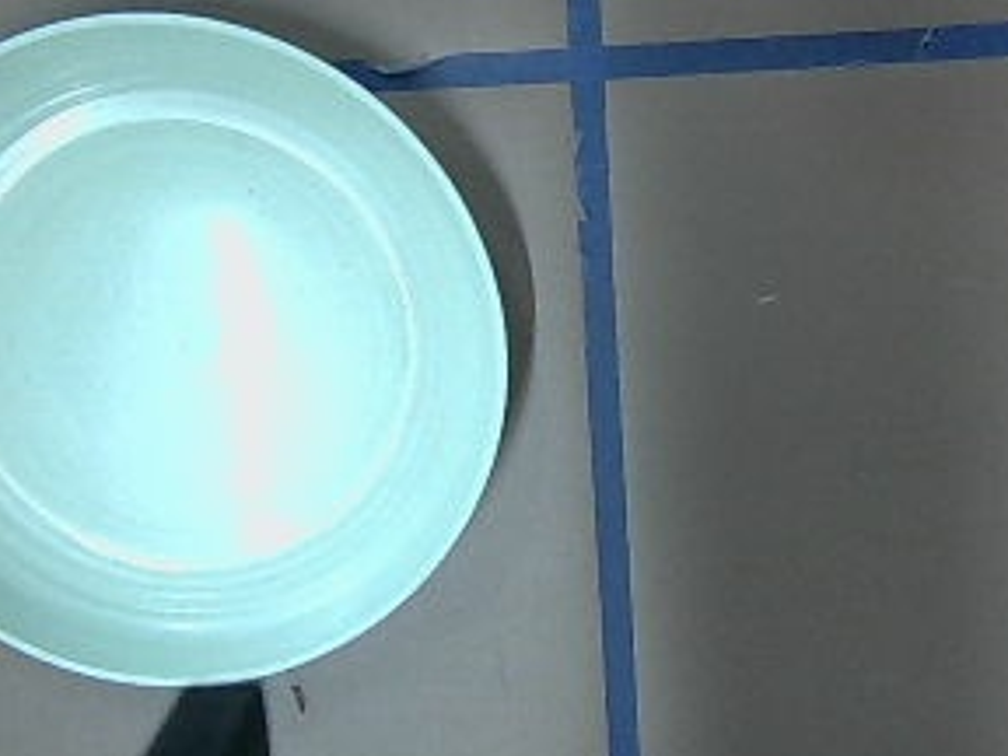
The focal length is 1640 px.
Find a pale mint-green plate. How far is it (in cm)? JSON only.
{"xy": [159, 330], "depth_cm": 48.8}
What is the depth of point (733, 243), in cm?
48.9
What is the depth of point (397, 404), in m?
0.490
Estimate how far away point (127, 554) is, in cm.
50.0
